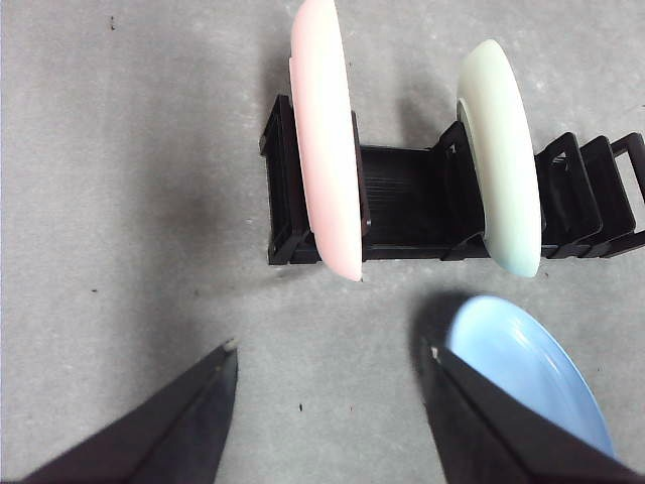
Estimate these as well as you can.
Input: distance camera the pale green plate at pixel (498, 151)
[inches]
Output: The pale green plate at pixel (498, 151) sits about 12.3 inches away.
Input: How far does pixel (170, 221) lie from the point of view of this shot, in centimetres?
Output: I'd estimate 38.0 centimetres.
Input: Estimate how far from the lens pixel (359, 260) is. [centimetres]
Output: It's 28.4 centimetres away.
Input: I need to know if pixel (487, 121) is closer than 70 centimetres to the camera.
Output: Yes.
